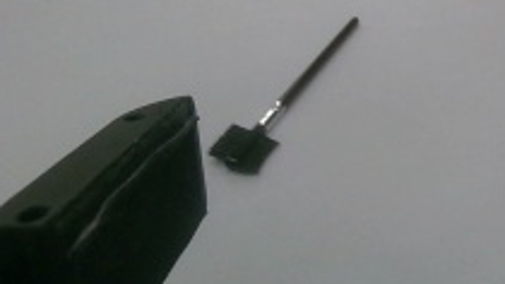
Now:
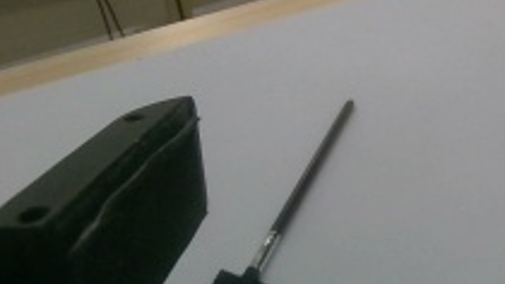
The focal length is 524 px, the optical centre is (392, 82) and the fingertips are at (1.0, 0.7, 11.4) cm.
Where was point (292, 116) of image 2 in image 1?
[301, 26]
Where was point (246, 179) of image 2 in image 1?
[257, 66]
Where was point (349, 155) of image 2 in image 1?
[351, 58]
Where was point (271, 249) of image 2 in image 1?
[277, 115]
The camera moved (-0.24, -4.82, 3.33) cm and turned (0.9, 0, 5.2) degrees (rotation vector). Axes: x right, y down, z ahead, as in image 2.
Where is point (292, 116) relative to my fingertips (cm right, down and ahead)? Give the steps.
Same point in image 1: (301, 26)
Lens distortion: small
With the camera's turn undone = (301, 26) rotated by (-0.9, 0, -5.2) degrees = (297, 43)
Parallax in y = 43 − 116 = -73 px
Pixels from centre = 43 − 82 = -39 px
Depth = (focal length × move down − pixels from centre × move ahead) / parallax = (524 × (-4.82) − (-39) × 3.33) / (-73) = (-2525.68 − (-129.87)) / (-73) = -2395.81 / (-73) = 32.8 cm
Right of the camera = (x − centre x) × depth / focal length = (292 − 392) × 32.8 / 524 = -6.3 cm
Down from the camera = (y − centre y) × depth / focal length = (116 − 82) × 32.8 / 524 = 2.1 cm
From the fingertips = (right, down, depth) − fingertips = (-6.3, 2.1, 32.8) − (1.0, 0.7, 11.4) = (-7.3, 1.4, 21.4) cm
Would closing now pinch that exact spot? no
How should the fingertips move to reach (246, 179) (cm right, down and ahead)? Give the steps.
Same point in image 1: (257, 66)
Lens distortion: small
With the camera's turn undone = (257, 66) rotated by (-0.9, 0, -5.2) degrees = (257, 87)
Parallax in y = 87 − 179 = -92 px
Pixels from centre = 87 − 82 = 5 px
Depth = (focal length × move down − pixels from centre × move ahead) / parallax = (524 × (-4.82) − 5 × 3.33) / (-92) = (-2525.68 − 16.65) / (-92) = -2542.33 / (-92) = 27.6 cm
Right of the camera = (x − centre x) × depth / focal length = (246 − 392) × 27.6 / 524 = -7.7 cm
Down from the camera = (y − centre y) × depth / focal length = (179 − 82) × 27.6 / 524 = 5.1 cm
From the fingertips = (right, down, depth) − fingertips = (-7.7, 5.1, 27.6) − (1.0, 0.7, 11.4) = (-8.7, 4.4, 16.2) cm
Would closing now pinch that exact spot? no
